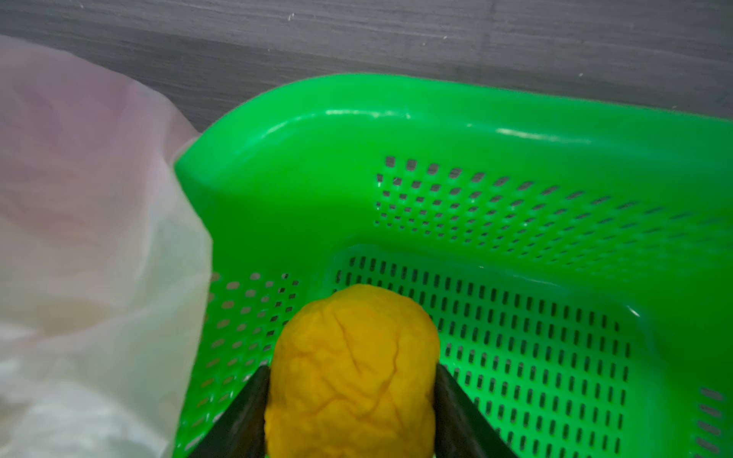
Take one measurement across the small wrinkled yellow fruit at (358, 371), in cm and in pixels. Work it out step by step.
Physical size ≈ 5.4 cm
Edge pixels: (271, 371), (435, 371)
Size in the image = 435 - 271 = 164 px
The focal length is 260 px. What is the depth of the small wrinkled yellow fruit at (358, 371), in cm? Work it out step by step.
Distance = focal length × physical size / size in the image = 260 × 5.4 / 164 = 8.6 cm
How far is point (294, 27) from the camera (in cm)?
18.8
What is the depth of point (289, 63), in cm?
18.6
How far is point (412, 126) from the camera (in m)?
0.074
